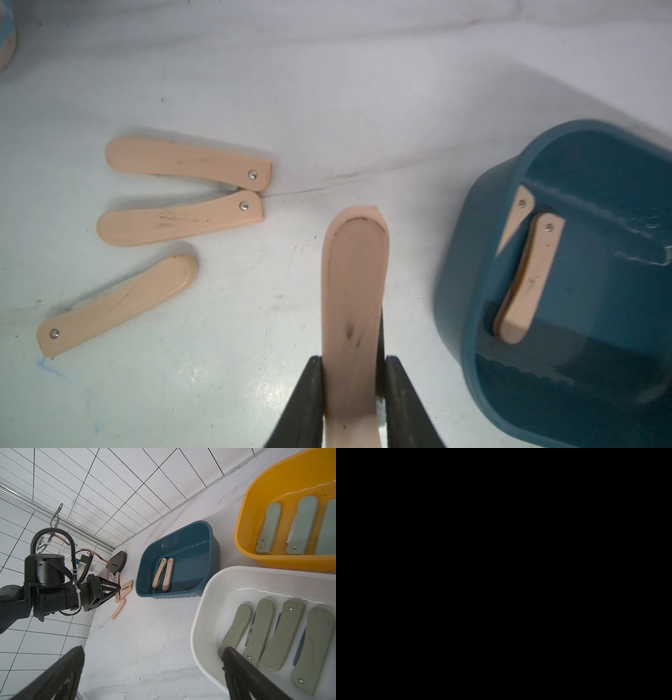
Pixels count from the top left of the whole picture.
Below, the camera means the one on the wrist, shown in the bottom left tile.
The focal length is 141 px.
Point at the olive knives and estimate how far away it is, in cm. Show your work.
Position in the image: (283, 635)
Opposite edges: (268, 669), (297, 601)
Span in pixels = √((297 − 268)² + (669 − 601)²) = 74 px
Physical span ≈ 9.9 cm
Depth = focal length × physical span / span in pixels = 141 × 9.9 / 74 = 18.9 cm
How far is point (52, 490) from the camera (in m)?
0.617
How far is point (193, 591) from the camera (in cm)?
27.4
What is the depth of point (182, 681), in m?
0.293
